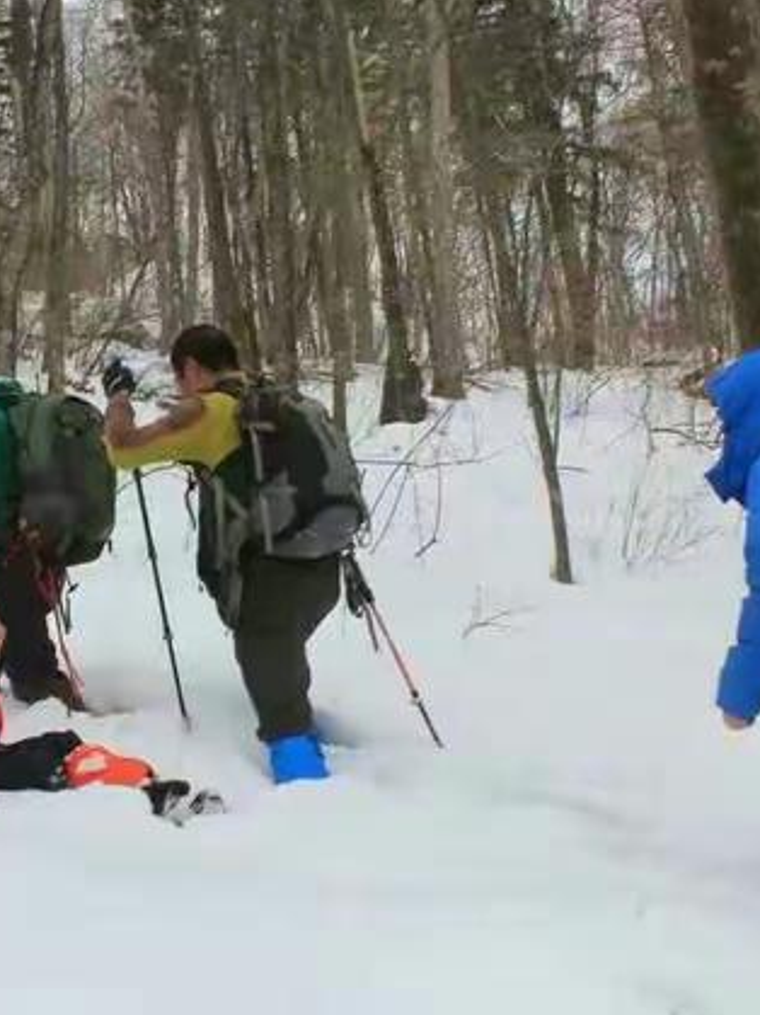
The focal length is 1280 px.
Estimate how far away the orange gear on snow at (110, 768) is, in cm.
414.1
